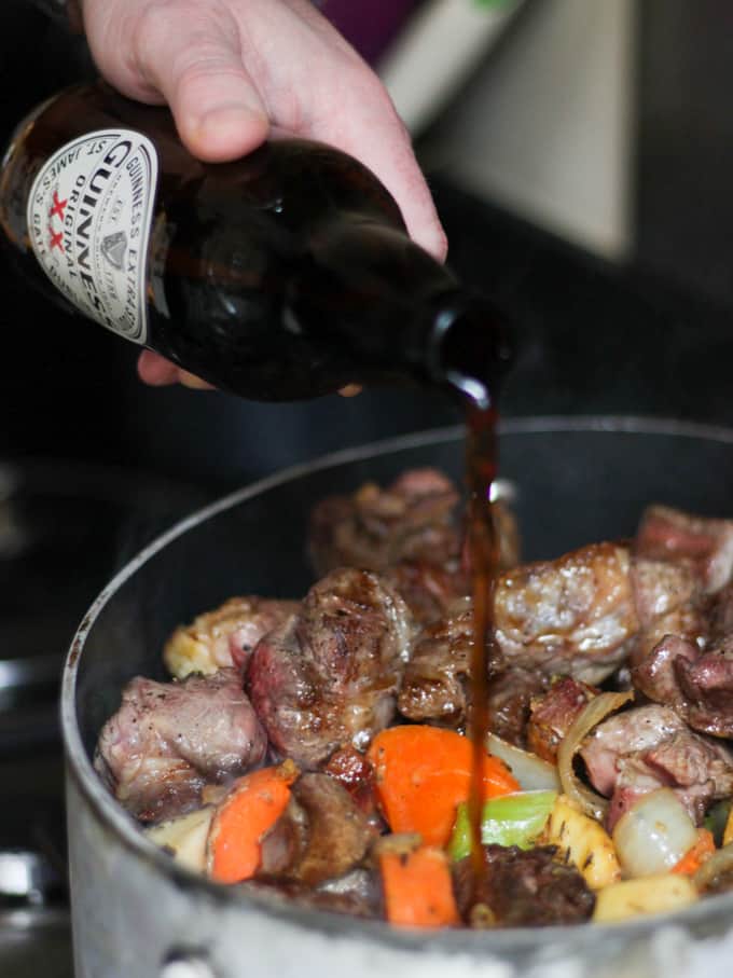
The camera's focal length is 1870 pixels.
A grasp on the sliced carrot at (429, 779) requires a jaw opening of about 37 millimeters.
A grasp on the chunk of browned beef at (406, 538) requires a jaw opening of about 58 millimeters.
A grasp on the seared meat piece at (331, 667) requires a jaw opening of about 47 millimeters.
